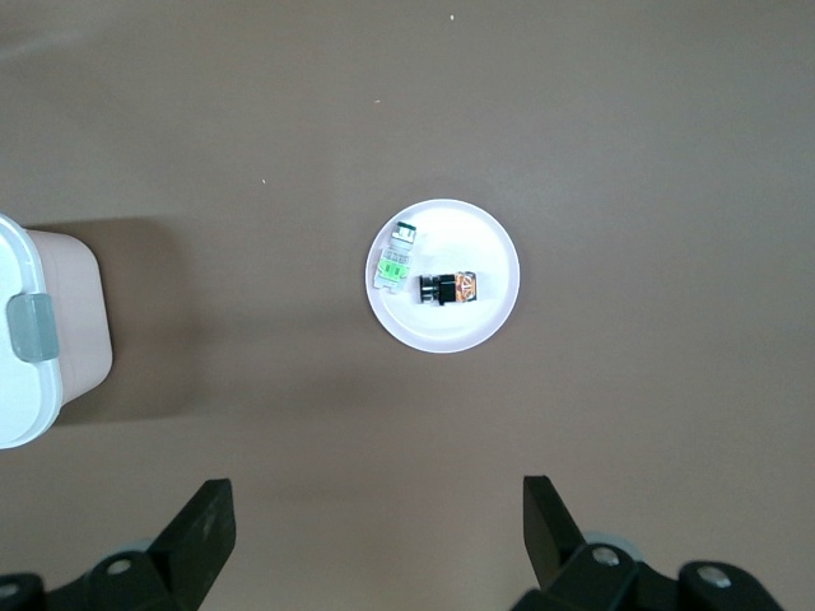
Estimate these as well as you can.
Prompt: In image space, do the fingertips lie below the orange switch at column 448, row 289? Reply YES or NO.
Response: YES

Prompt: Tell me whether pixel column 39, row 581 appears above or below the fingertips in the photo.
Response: below

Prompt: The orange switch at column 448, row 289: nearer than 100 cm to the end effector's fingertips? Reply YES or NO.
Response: YES

